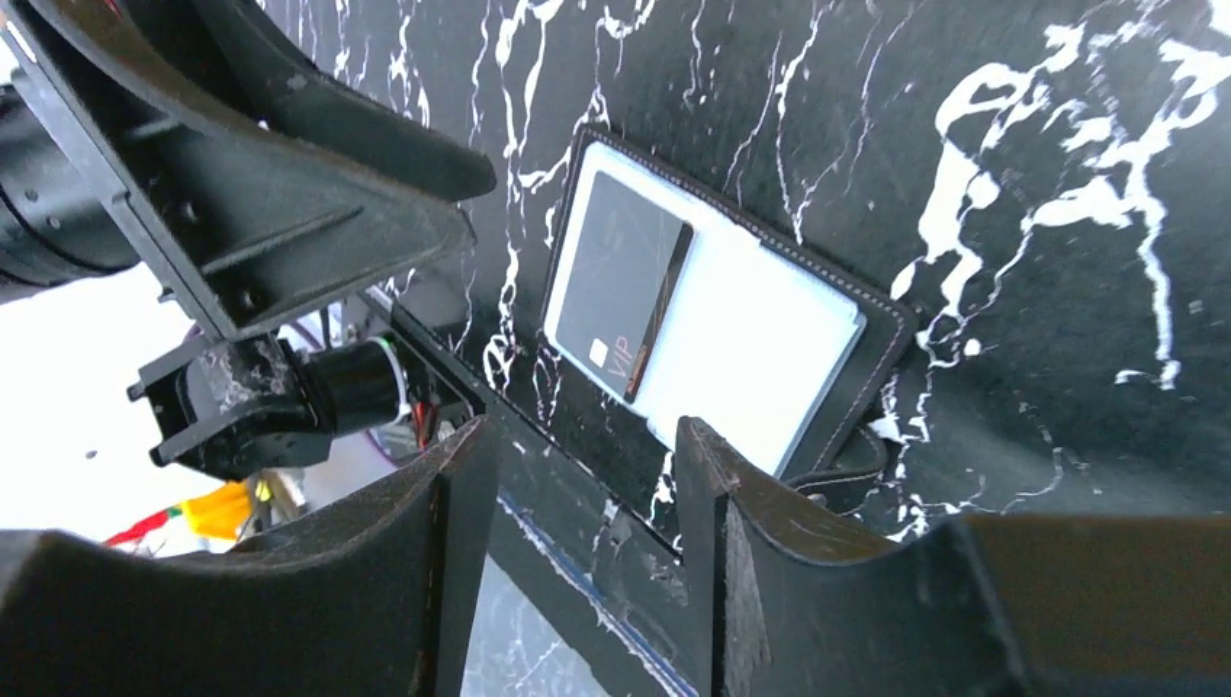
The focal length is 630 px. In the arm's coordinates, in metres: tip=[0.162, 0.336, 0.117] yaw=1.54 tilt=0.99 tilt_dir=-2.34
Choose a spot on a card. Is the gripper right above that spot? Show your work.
Card: at (617, 291)
Where the gripper would land: (796, 356)
Offset right in the image ≈ -0.082 m
Offset up in the image ≈ 0.011 m
Image right, in the arm's axes = (cos(yaw), sin(yaw)) = (cos(1.54), sin(1.54)) = (0.031, 1.000)
Image up, in the arm's axes = (-sin(yaw), cos(yaw)) = (-1.000, 0.031)
Move = offset right · image right + offset up · image up = -0.082 · (0.031, 1.000) + 0.011 · (-1.000, 0.031) = (-0.014, -0.082) m
Target = tip + move = (0.162, 0.336) + (-0.014, -0.082) = (0.148, 0.254) m
Length of the move = √((-0.014)² + (-0.082)²) = 0.083 m
Lined up (within 0.02 m)? 0.083 ≥ 0.02, so no
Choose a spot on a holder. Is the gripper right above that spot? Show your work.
Holder: at (755, 341)
Where the gripper would land: (796, 356)
Offset right in the image ≈ -0.016 m
Offset up in the image ≈ 0.003 m
Image right, in the arm's axes = (cos(yaw), sin(yaw)) = (cos(1.54), sin(1.54)) = (0.031, 1.000)
Image up, in the arm's axes = (-sin(yaw), cos(yaw)) = (-1.000, 0.031)
Move = offset right · image right + offset up · image up = -0.016 · (0.031, 1.000) + 0.003 · (-1.000, 0.031) = (-0.003, -0.016) m
Target = tip + move = (0.162, 0.336) + (-0.003, -0.016) = (0.159, 0.320) m
Length of the move = √((-0.003)² + (-0.016)²) = 0.016 m
Lined up (within 0.02 m)? 0.016 < 0.02, so yes
